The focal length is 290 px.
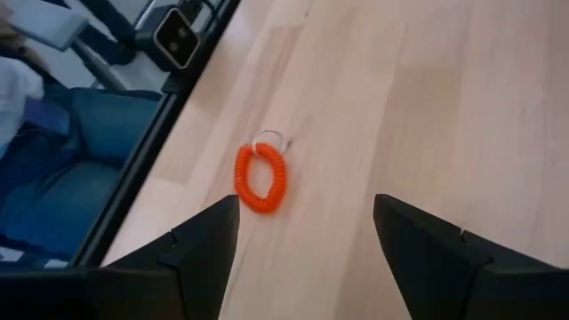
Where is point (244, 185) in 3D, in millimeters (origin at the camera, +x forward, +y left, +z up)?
(216, 29, -20)

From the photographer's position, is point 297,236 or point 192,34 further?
point 192,34

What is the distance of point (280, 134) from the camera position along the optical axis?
0.764 feet

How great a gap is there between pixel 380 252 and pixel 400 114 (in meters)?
0.10

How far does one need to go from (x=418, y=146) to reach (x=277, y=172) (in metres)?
0.10

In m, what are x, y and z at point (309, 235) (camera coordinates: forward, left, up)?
(0.191, -0.017, -0.050)

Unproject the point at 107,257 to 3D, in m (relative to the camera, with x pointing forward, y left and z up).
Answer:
(0.234, 0.144, -0.080)

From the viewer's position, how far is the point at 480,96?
196 millimetres

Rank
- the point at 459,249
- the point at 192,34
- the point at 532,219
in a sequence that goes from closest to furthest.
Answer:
the point at 459,249, the point at 532,219, the point at 192,34

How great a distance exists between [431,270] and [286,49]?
0.796 feet

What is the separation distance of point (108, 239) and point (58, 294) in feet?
0.81

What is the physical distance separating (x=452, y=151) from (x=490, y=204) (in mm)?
39

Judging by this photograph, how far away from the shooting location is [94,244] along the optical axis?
239 mm

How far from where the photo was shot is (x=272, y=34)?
0.29 m

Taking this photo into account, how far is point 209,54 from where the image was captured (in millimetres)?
308

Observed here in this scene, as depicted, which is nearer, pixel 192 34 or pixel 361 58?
pixel 361 58

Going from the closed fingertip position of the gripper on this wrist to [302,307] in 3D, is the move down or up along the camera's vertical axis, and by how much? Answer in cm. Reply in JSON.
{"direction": "down", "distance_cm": 7.1}

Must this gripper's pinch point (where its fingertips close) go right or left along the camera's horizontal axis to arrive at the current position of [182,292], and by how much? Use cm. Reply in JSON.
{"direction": "left", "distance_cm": 3.1}

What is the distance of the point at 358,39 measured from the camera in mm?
251

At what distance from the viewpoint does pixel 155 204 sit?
24.2 centimetres

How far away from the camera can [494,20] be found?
218 millimetres

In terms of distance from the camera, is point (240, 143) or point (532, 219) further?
point (240, 143)

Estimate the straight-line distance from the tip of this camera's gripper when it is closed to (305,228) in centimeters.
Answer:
8.9

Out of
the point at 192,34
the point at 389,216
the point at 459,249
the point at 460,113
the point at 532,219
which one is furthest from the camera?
the point at 192,34

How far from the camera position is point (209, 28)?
316mm

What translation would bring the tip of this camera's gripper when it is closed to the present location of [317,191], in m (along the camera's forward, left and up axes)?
(0.093, -0.013, -0.004)

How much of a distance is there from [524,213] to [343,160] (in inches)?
4.20
